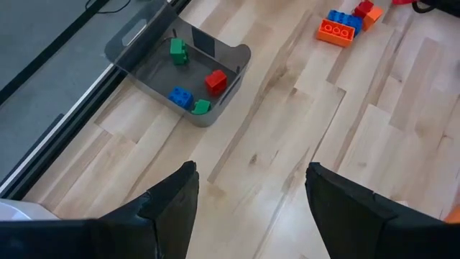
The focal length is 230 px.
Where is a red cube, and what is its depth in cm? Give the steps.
Pixel: (216, 79)
Opposite edges: (207, 87), (226, 78)
Apparent size = sqrt((226 - 207)**2 + (87 - 78)**2) = 21 px
Physical size ~ 3.6 cm
Depth = focal length * physical size / apparent size = 230 * 3.6 / 21 = 39.4 cm
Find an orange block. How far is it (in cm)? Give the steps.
Pixel: (336, 33)
Opposite edges: (319, 28), (352, 38)
Apparent size = sqrt((352 - 319)**2 + (38 - 28)**2) = 34 px
Physical size ~ 6.4 cm
Depth = focal length * physical size / apparent size = 230 * 6.4 / 34 = 43.3 cm
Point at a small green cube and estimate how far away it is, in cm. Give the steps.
Pixel: (177, 50)
Opposite edges: (178, 39), (178, 64)
Apparent size = 64 - 39 = 25 px
Physical size ~ 4.3 cm
Depth = focal length * physical size / apparent size = 230 * 4.3 / 25 = 39.6 cm
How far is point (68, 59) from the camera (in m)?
1.406
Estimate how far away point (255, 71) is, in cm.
43.4
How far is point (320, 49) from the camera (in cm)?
45.1
